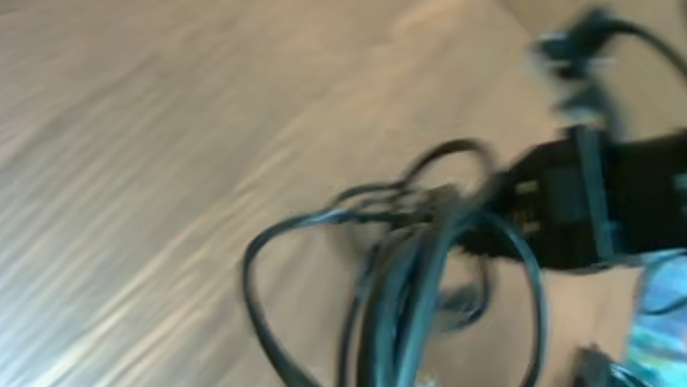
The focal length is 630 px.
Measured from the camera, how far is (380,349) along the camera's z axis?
0.074 metres

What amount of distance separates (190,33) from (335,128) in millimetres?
152

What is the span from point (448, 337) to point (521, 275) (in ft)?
0.439

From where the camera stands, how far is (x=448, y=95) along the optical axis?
0.717 metres

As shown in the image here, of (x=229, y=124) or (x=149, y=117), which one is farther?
(x=229, y=124)

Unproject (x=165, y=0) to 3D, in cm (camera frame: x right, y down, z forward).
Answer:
(-15.4, -16.7, 56.5)

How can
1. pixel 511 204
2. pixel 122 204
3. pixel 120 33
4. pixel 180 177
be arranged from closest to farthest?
pixel 511 204 → pixel 122 204 → pixel 180 177 → pixel 120 33

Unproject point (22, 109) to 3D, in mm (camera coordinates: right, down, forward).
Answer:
(-221, -58, 450)

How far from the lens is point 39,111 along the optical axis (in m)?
0.457

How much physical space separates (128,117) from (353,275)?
0.708 ft

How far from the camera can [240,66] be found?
0.573 m

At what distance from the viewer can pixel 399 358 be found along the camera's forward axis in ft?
0.250

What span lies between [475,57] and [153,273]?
506 millimetres

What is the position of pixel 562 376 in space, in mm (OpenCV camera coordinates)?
(216, 181, 600)

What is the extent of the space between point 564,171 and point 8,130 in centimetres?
36.1

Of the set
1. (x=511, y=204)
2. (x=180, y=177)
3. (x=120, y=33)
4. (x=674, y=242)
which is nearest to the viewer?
(x=674, y=242)

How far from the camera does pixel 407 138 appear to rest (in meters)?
0.644

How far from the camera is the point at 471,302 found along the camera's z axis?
0.583 m

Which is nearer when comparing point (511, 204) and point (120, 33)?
point (511, 204)

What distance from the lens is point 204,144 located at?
515 millimetres

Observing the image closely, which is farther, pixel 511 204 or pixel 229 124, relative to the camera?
pixel 229 124

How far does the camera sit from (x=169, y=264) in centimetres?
45.0

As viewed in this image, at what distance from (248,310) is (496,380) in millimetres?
241
